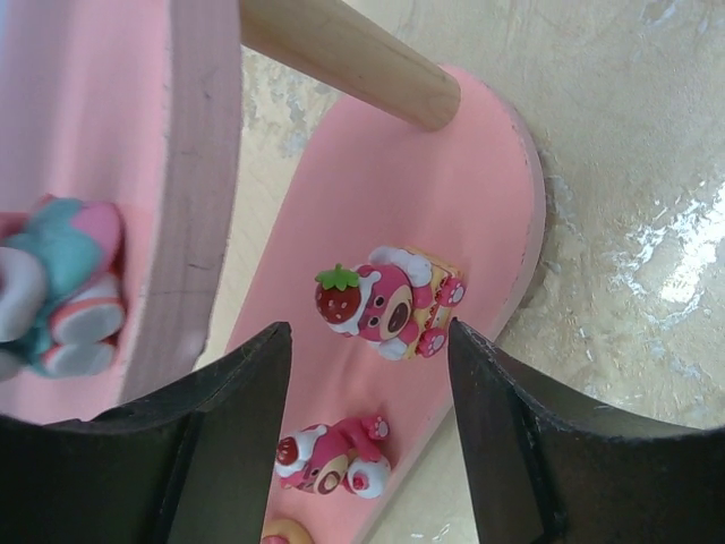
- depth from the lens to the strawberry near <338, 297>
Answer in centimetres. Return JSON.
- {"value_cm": 18.7}
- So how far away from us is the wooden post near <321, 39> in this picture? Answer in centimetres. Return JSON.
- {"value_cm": 16.1}
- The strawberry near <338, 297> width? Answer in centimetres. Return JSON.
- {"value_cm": 1.9}
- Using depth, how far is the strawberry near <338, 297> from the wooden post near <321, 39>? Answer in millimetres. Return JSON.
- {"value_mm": 98}
